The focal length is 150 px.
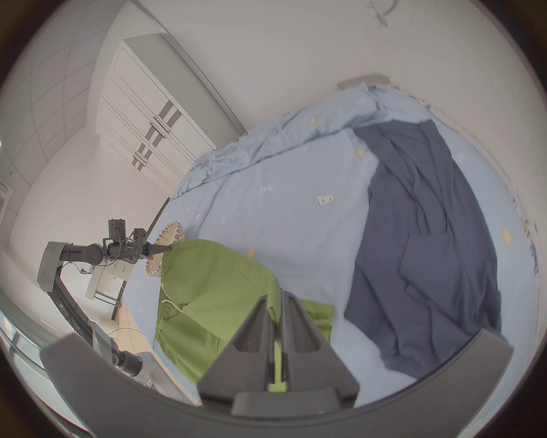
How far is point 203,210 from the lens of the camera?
2.257 ft

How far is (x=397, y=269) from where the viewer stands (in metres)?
0.191

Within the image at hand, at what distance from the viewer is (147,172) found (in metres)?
1.717

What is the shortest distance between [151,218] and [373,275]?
13.001 feet

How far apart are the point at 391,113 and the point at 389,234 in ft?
1.786

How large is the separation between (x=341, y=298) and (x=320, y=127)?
59.4 centimetres

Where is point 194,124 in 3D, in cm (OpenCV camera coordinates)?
(-70.8, -86.0, 110.1)

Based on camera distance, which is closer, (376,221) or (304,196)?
(376,221)

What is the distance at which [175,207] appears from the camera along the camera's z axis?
101.3 centimetres

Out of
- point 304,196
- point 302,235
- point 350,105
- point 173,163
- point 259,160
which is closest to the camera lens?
point 302,235

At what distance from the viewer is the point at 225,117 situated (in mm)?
1418

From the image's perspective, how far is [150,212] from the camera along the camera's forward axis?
278.5cm

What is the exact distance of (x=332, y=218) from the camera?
0.324 m

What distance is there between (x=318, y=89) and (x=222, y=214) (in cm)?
144.8

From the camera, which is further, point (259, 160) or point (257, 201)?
point (259, 160)

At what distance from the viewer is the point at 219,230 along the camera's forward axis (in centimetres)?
51.8

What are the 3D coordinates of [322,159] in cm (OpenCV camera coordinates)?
(16.7, -20.0, 45.8)

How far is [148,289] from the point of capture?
1.864ft

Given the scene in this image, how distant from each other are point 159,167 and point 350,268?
7.489ft

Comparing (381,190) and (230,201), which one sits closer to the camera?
(381,190)

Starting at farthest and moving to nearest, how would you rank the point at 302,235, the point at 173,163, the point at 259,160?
the point at 173,163 > the point at 259,160 > the point at 302,235

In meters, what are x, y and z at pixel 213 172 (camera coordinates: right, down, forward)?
(-0.376, -0.293, 0.872)

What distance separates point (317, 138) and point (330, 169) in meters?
0.235
